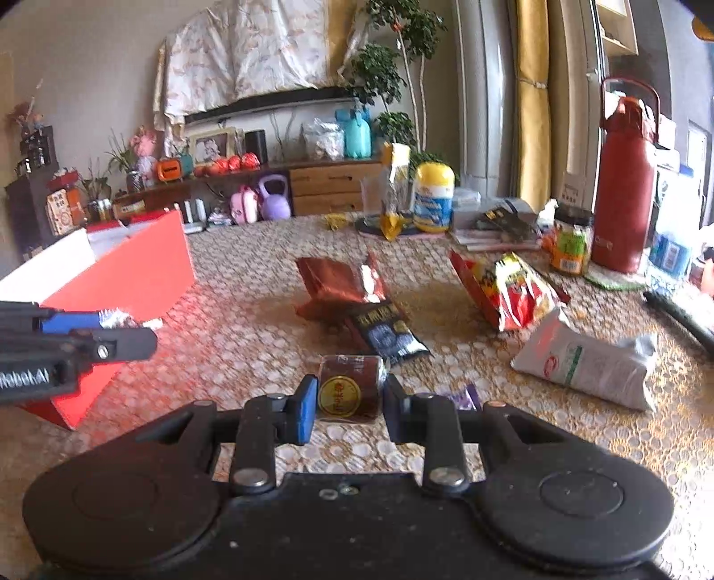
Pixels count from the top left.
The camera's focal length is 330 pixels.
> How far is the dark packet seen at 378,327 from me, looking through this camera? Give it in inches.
That's 10.0 inches.
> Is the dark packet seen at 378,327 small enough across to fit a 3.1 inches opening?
yep
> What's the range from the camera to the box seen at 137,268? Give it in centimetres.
I'd say 28.6 centimetres.
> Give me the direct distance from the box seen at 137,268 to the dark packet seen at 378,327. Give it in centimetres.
Approximately 24.5 centimetres.
